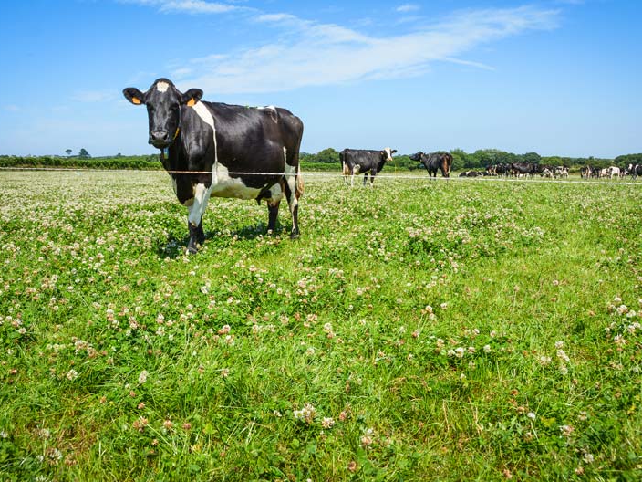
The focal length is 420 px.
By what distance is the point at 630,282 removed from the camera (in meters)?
6.21

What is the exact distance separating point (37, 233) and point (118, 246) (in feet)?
9.41

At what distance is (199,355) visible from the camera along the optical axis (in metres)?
4.09

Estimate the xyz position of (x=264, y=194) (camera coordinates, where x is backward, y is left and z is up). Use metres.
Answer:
(-10.31, 1.35, 1.12)

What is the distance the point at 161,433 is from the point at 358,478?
1.47 metres

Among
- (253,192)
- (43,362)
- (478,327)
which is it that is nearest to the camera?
(43,362)

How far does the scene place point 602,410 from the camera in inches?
128

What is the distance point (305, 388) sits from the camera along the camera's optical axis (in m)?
3.60

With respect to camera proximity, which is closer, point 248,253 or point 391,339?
point 391,339

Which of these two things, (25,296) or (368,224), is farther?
(368,224)

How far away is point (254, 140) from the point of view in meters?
9.55

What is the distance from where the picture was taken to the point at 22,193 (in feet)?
72.1

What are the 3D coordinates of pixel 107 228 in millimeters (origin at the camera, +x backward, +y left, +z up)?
(-10514, 5179, 301)

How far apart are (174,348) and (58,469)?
4.58ft

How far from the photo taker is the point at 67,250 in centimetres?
793

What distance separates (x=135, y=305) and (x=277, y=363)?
2.06 meters

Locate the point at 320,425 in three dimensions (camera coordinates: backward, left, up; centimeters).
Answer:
(-320, 0, -139)

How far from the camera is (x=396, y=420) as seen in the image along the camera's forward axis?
340 cm

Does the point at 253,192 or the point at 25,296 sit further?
the point at 253,192

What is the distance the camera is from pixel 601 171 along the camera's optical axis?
69.8 meters

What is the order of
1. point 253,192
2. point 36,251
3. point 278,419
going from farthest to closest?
1. point 253,192
2. point 36,251
3. point 278,419

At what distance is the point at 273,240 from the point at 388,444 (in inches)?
255

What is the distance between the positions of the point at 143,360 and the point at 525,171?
234 feet
